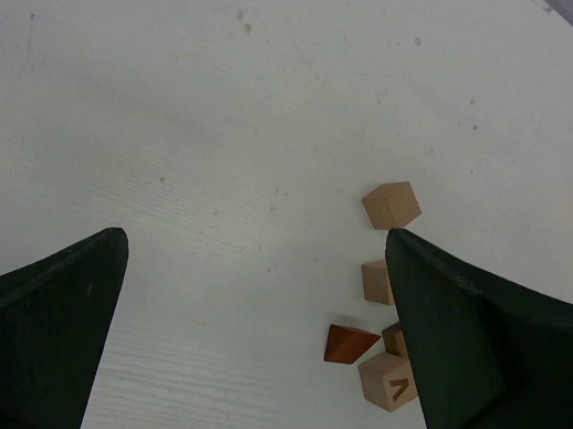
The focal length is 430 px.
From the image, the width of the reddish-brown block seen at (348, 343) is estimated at 3.2 cm.
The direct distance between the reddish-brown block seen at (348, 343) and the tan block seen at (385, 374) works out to 3.7 cm.
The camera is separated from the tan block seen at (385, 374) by 32.7 cm.
